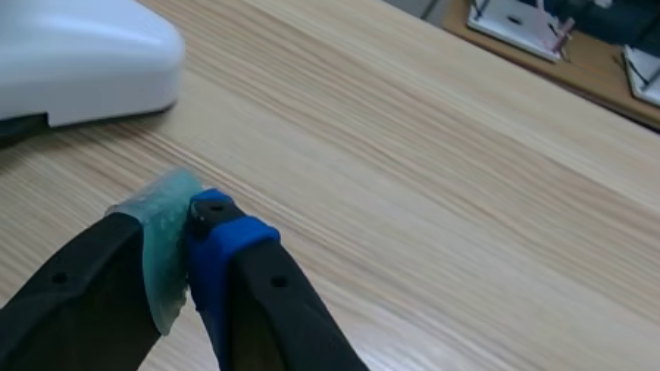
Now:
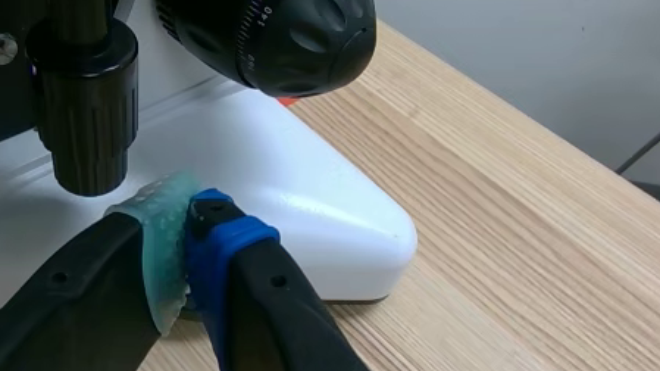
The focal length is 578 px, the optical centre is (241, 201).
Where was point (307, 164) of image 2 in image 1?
out of view
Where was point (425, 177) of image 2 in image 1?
[200, 14]
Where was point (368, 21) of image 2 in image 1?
out of view
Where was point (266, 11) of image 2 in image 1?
out of view
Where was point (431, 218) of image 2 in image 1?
[209, 46]
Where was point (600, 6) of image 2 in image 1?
out of view
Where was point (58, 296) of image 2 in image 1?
on the gripper
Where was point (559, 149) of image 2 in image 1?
out of view
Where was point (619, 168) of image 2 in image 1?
hidden
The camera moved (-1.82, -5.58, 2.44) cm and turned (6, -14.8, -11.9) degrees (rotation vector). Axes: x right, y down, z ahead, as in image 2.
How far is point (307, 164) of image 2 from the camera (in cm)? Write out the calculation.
In image 1: out of view, so can't triangulate
Estimated depth ≈ 23.8 cm
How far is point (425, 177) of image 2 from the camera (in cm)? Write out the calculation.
In image 1: (200, 14)
Lens distortion: small
With the camera's turn undone = (200, 14) rotated by (-6, 14.8, 11.9) degrees = (382, 86)
Parallax in y = 86 - 177 = -91 px
Pixels from centre = 86 - 201 = -115 px
Depth = (focal length * move down - pixels from centre * move ahead) / parallax = (578 * (-5.58) - (-115) * 2.44) / (-91) = (-3225.24 - (-280.6)) / (-91) = -2944.64 / (-91) = 32.4 cm
